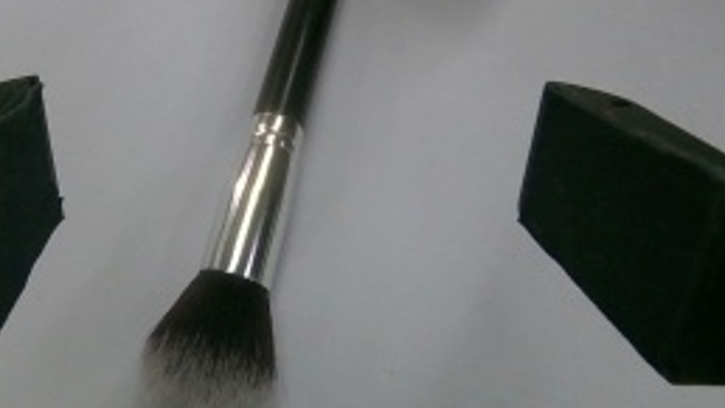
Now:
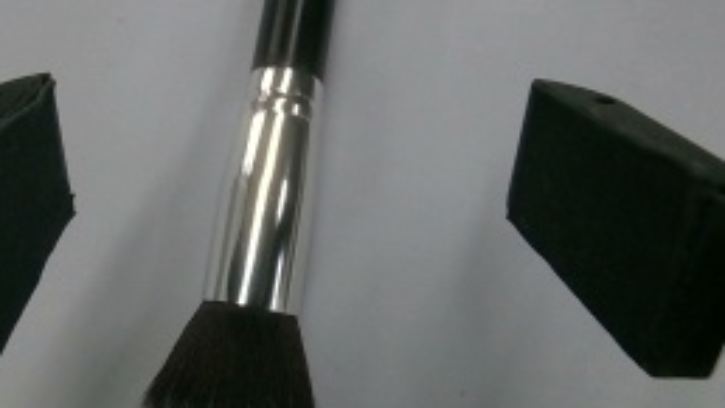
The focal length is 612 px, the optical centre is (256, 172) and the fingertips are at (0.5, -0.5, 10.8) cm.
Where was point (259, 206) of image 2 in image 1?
[251, 206]
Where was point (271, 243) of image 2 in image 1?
[256, 234]
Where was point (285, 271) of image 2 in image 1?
[263, 257]
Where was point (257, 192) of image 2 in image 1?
[248, 198]
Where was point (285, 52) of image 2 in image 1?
[278, 102]
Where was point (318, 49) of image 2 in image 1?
[304, 103]
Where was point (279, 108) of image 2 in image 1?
[270, 141]
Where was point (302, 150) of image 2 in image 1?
[284, 173]
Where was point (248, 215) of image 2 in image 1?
[241, 211]
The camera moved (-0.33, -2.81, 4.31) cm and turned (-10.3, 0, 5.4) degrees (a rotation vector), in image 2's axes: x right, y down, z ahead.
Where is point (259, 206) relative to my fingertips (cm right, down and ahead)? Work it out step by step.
Match in image 1: (251, 206)
Lens distortion: small
With the camera's turn undone = (251, 206) rotated by (10.3, 0, -5.4) degrees = (249, 96)
Shift in y = 96 − 206 = -110 px
Pixels from centre = 96 − 172 = -76 px
Depth = (focal length × move down − pixels from centre × move ahead) ÷ shift = (612 × (-2.81) − (-76) × 4.31) ÷ (-110) = (-1719.72 − (-327.56)) ÷ (-110) = -1392.16 ÷ (-110) = 12.7 cm
Right of the camera = (x − centre x) × depth ÷ focal length = (259 − 256) × 12.7 ÷ 612 = 0.1 cm
Down from the camera = (y − centre y) × depth ÷ focal length = (206 − 172) × 12.7 ÷ 612 = 0.7 cm
From the fingertips = (right, down, depth) − fingertips = (0.1, 0.7, 12.7) − (0.5, -0.5, 10.8) = (-0.4, 1.2, 1.9) cm
If I closed now, would that point be between the fingertips? maybe
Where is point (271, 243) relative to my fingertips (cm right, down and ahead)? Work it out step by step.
Match in image 1: (256, 234)
Lens distortion: small
With the camera's turn undone = (256, 234) rotated by (10.3, 0, -5.4) degrees = (257, 124)
Shift in y = 124 − 243 = -119 px
Pixels from centre = 124 − 172 = -48 px
Depth = (focal length × move down − pixels from centre × move ahead) ÷ shift = (612 × (-2.81) − (-48) × 4.31) ÷ (-119) = (-1719.72 − (-206.88)) ÷ (-119) = -1512.84 ÷ (-119) = 12.7 cm
Right of the camera = (x − centre x) × depth ÷ focal length = (271 − 256) × 12.7 ÷ 612 = 0.3 cm
Down from the camera = (y − centre y) × depth ÷ focal length = (243 − 172) × 12.7 ÷ 612 = 1.5 cm
From the fingertips = (right, down, depth) − fingertips = (0.3, 1.5, 12.7) − (0.5, -0.5, 10.8) = (-0.2, 2.0, 1.9) cm
If I closed now, would that point be between the fingertips? no
